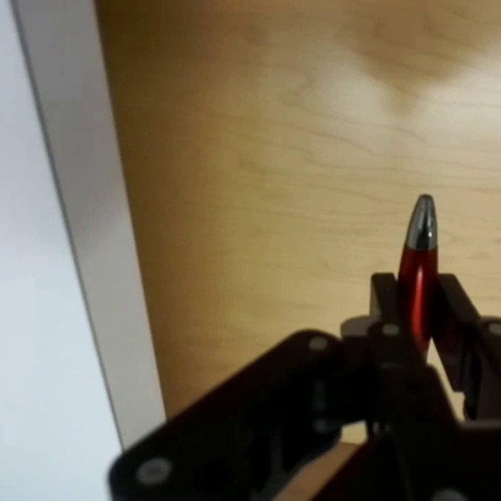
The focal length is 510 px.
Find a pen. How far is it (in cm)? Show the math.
Position in the image: (419, 268)
Edge pixels: (398, 270), (437, 274)
Apparent size = √((437 − 398)² + (274 − 270)²) = 39 px
True size ≈ 1.2 cm
Distance from the camera = focal length × true size ÷ apparent size = 510 × 1.2 ÷ 39 = 15.7 cm
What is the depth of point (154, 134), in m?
0.311
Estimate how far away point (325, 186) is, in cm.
31.6
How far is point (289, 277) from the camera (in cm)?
35.6
